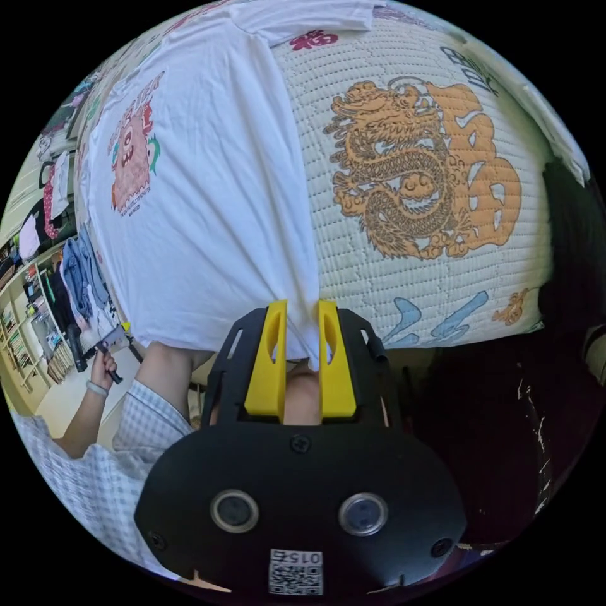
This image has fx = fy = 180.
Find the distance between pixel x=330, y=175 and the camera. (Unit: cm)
13.4 centimeters
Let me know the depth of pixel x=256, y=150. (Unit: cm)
13.1 centimeters
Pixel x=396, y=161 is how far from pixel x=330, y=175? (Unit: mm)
62 millimeters
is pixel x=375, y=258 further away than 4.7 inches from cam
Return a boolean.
True
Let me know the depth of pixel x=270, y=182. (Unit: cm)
14.6 centimeters
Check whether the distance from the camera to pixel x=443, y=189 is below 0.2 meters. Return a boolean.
True
